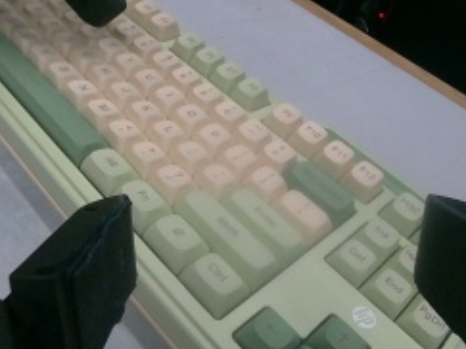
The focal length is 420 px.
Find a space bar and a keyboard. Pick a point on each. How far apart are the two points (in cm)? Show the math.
Space bar: pixel (71, 133), depth ≈ 19.0 cm
Keyboard: pixel (279, 217), depth ≈ 18.5 cm
Difference in the image plane ≈ 10.1 cm
Depth difference = 19.0 - 18.5 = 0.5 cm
Distance = √(difference in the image plane² + depth difference²) = √(10.1² + 0.5²) = 10.1 cm
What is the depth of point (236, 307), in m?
0.16
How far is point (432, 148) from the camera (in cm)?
33.8
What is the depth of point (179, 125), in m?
0.22
